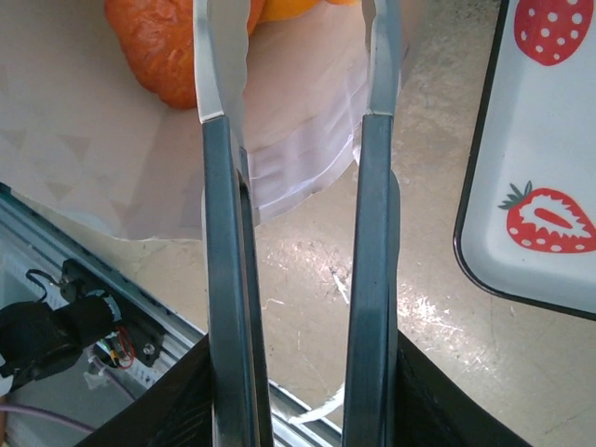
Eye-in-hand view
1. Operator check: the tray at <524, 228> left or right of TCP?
right
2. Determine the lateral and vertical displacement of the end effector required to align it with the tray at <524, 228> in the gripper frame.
165 mm right / 56 mm down
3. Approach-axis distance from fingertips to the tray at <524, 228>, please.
168 mm
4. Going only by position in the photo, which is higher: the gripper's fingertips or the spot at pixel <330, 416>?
the gripper's fingertips
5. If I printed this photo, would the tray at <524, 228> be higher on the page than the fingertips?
yes
